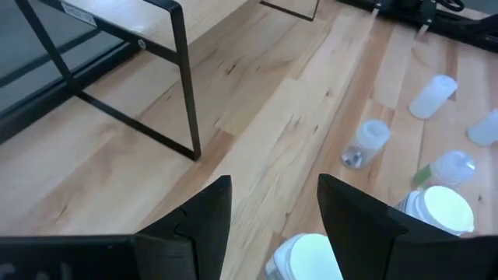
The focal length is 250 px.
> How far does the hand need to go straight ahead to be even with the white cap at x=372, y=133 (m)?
Around 0.167 m forward.
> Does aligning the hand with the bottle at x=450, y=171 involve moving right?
yep
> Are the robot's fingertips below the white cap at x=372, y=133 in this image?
Yep.
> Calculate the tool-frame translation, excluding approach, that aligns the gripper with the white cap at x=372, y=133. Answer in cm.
Move 12.2 cm to the right and 2.9 cm down.
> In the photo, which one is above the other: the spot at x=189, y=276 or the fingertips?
The fingertips appear above the spot at x=189, y=276 in the photo.
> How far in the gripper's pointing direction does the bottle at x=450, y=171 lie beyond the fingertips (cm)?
It's 14.1 cm.
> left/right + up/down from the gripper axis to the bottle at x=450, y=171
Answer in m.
To line the gripper up with the bottle at x=450, y=171 in its own frame, it should move 0.199 m to the right and 0.063 m down.
